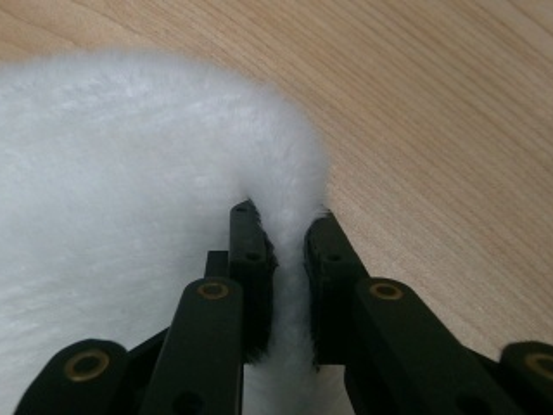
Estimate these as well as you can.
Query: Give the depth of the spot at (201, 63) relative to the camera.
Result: Around 0.122 metres.
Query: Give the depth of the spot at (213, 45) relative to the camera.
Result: Around 0.124 metres.
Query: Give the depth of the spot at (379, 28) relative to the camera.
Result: Around 0.124 metres.
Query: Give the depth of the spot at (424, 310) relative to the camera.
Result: Around 0.065 metres.
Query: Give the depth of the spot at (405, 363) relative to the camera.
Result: Around 0.053 metres.
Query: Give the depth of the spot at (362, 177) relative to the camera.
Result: Around 0.118 metres.
